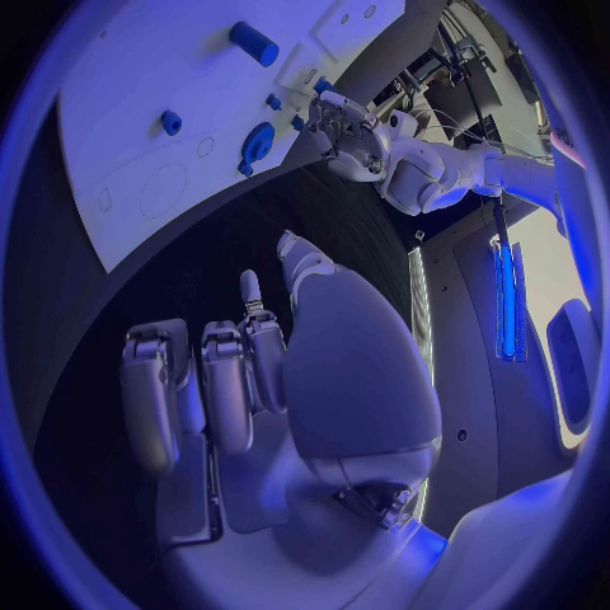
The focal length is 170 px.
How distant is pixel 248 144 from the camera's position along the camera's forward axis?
7.92 inches

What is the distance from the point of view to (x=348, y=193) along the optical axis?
162.7cm

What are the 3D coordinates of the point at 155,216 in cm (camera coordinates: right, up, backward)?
(-17.6, 8.5, -15.3)

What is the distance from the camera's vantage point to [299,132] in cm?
30.2

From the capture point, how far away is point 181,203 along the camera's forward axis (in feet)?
0.60

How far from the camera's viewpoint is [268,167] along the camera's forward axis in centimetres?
33.5

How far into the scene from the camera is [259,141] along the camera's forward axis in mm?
209

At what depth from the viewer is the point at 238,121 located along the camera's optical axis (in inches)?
6.18

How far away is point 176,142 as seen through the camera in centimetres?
11.0

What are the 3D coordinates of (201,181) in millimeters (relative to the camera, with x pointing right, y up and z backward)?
(-136, 135, -188)

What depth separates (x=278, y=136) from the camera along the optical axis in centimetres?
26.2
